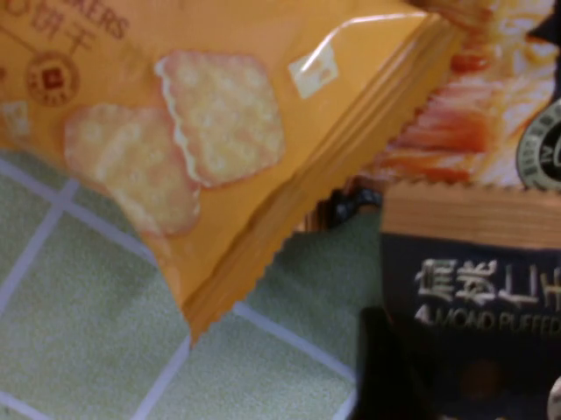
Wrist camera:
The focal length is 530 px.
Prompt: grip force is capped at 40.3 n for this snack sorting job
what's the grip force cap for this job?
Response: 40.3 n

Prompt: Give me the depth of the orange cracker pack at (202, 131). (in millimetres)
Response: 98 mm

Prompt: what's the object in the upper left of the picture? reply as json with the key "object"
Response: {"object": "orange cracker pack"}

Prompt: Camera-to-black almond-puff pack at (473, 297) range, in millimetres?
Response: 100 mm

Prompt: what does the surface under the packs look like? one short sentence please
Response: it's green with pale crossing lines.

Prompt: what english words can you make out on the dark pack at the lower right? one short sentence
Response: it says "almond puffed".

